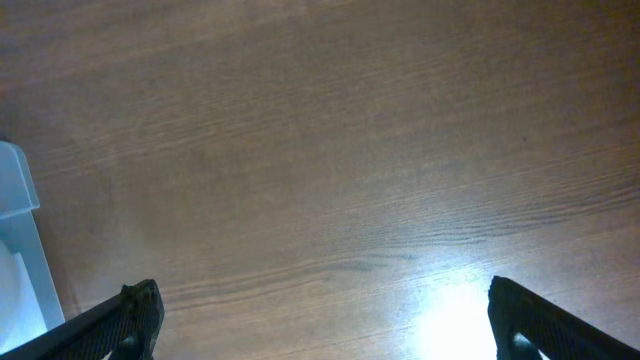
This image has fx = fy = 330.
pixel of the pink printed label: Not in this picture
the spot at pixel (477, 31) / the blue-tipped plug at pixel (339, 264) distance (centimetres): No blue-tipped plug in this image
the brown table at pixel (350, 150) z distance from camera (centimetres): 33.7
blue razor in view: False
